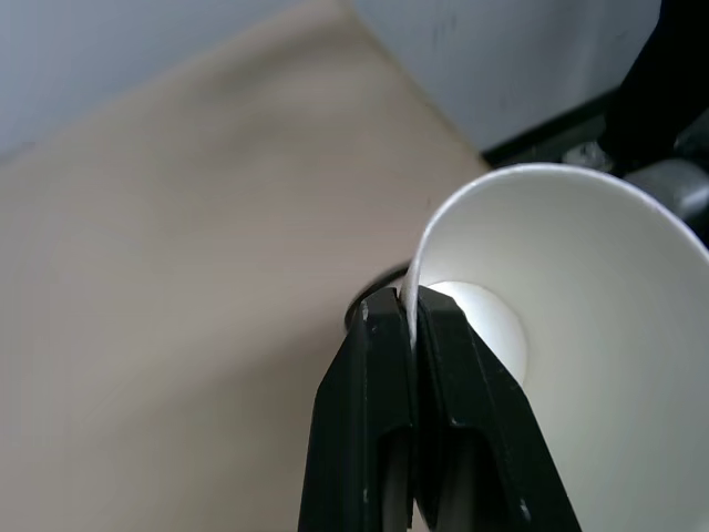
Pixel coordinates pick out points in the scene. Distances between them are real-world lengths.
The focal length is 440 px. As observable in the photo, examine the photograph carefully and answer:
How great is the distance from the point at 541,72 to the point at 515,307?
0.974m

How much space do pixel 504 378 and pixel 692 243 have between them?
0.059m

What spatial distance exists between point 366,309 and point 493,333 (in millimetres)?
84

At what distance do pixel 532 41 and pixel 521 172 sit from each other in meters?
0.967

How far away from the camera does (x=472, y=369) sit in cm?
6.6

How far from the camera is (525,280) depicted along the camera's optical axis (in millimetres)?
137

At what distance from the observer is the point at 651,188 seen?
0.432 meters

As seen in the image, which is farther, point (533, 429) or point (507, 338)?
point (507, 338)

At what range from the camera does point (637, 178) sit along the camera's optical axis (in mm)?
452

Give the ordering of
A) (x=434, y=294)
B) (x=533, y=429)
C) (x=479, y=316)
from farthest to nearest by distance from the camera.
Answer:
1. (x=479, y=316)
2. (x=434, y=294)
3. (x=533, y=429)

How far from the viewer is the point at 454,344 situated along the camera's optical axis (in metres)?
0.069

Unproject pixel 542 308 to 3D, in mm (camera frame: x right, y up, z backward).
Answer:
(60, -13, -140)

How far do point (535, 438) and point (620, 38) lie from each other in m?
1.151

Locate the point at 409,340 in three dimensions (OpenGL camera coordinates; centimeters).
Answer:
(0.9, -1.2, -7.2)

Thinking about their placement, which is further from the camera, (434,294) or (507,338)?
(507,338)

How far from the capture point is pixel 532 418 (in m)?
0.061

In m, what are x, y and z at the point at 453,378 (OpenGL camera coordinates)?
(0.014, -0.016, -0.064)

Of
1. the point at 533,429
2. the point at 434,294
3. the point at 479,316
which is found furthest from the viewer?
the point at 479,316

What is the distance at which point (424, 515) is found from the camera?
0.070 meters

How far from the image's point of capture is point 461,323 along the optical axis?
0.241 ft

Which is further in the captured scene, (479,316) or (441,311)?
(479,316)

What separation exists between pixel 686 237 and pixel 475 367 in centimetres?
6.1

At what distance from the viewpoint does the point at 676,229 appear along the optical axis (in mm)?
91
